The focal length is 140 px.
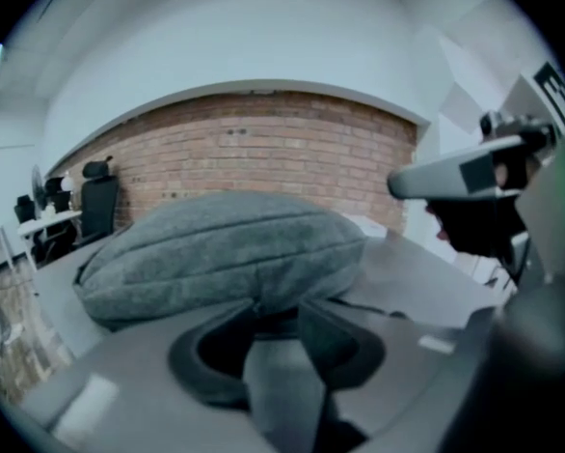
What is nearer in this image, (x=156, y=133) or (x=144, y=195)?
(x=156, y=133)

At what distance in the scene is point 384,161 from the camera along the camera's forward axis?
707 millimetres

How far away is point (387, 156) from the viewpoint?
698mm

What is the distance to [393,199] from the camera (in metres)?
0.766

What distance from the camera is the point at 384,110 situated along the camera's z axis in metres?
0.610

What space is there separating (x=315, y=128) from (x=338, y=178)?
0.288 metres

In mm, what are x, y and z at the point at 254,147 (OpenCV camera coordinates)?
(-146, -417, 699)

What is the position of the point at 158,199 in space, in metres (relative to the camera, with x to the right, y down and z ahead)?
(-0.824, -0.184, 0.774)

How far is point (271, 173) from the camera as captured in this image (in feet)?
2.423

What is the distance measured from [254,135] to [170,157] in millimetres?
543

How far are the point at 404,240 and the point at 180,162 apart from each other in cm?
125.1

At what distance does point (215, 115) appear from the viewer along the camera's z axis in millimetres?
642

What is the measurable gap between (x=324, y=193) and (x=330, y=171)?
0.123 meters

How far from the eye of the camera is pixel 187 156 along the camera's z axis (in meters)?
0.705

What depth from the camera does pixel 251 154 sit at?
710 mm

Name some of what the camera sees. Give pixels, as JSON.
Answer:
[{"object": "bag", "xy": [227, 252]}]

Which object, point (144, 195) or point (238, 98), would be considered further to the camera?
point (144, 195)
